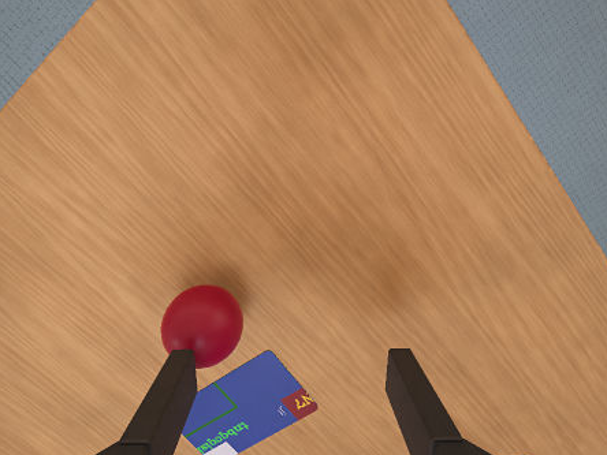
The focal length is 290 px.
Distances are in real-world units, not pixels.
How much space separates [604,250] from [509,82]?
0.681m

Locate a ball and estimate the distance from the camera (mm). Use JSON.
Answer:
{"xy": [203, 324], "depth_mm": 131}

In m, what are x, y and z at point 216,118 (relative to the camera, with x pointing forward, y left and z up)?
(0.140, 0.043, 0.053)

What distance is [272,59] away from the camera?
13.3 centimetres

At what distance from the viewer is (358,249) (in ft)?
0.528

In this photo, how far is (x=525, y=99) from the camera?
2.936ft

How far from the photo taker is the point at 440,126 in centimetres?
14.4

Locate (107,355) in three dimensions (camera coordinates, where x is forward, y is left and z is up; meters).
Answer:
(0.177, 0.119, -0.078)

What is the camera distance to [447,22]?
131 millimetres

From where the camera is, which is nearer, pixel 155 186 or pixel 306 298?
pixel 155 186

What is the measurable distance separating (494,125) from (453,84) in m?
0.029

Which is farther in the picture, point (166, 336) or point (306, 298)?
point (306, 298)

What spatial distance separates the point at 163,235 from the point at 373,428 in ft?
0.589

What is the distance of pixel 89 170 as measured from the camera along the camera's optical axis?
0.145m

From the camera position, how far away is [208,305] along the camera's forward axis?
0.446 feet

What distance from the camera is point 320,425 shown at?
0.196 metres

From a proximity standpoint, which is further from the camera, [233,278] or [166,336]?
[233,278]

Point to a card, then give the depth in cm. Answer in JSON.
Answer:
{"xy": [245, 407], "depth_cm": 18.9}

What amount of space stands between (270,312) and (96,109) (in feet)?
0.451
